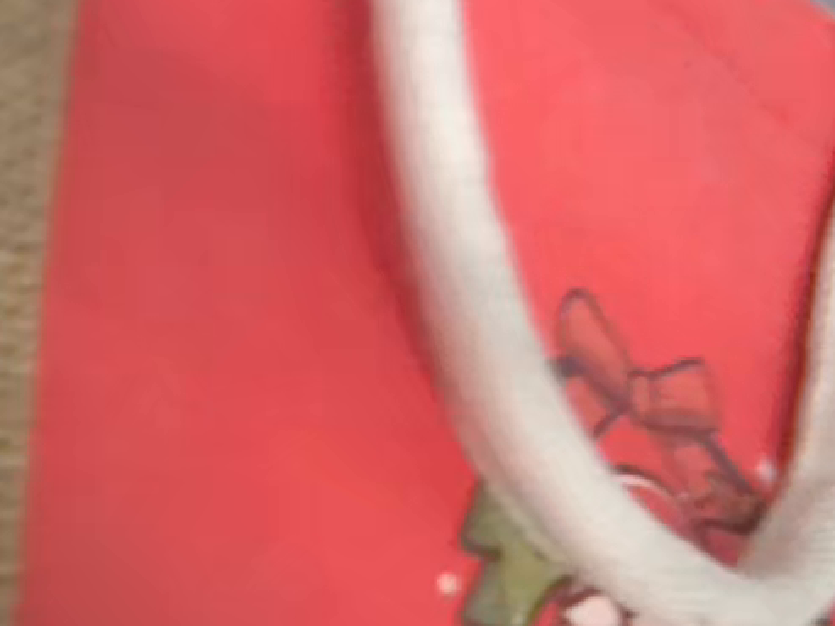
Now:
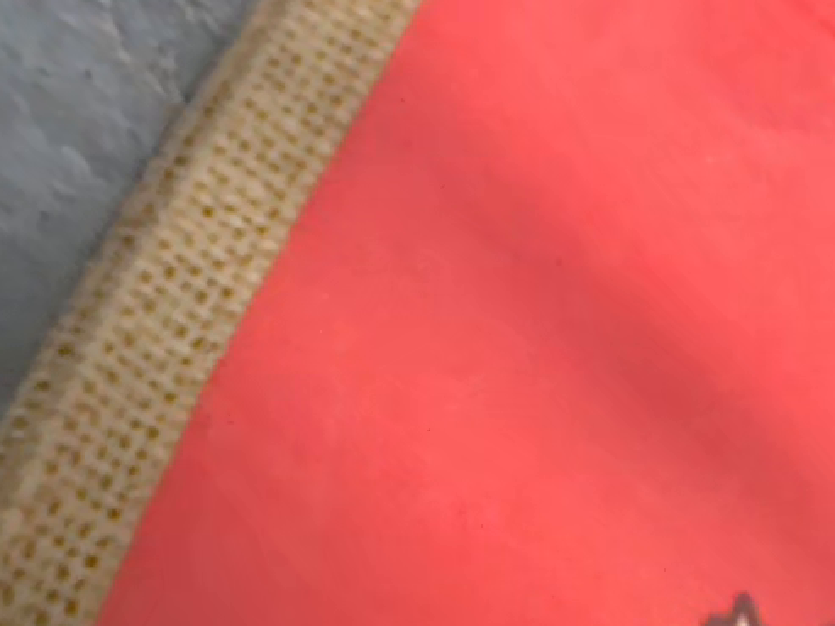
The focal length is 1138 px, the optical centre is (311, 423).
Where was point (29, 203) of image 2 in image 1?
out of view
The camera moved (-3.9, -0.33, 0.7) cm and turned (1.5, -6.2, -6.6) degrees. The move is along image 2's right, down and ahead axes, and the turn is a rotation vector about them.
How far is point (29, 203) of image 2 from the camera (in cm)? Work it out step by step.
Same point in image 1: out of view, so can't triangulate
Depth by eye: about 11.4 cm
